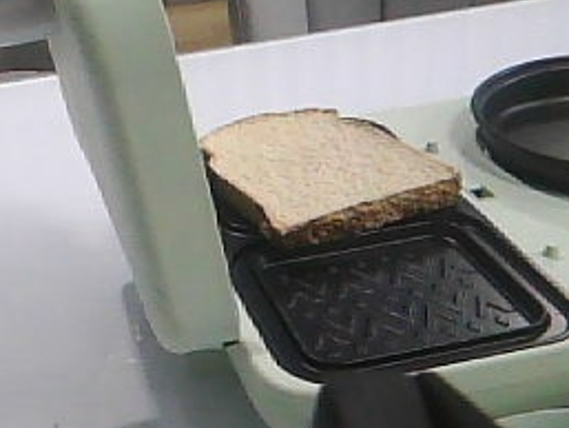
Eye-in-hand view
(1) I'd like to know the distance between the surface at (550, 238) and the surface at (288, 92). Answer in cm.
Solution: About 36.8 cm.
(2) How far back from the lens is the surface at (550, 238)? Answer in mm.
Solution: About 546 mm.
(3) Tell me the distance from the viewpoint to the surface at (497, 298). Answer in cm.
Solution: About 50.8 cm.
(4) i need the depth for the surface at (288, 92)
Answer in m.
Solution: About 0.875 m.
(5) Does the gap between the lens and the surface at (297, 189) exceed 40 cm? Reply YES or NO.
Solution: YES.
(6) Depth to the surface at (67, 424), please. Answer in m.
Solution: About 0.517 m.
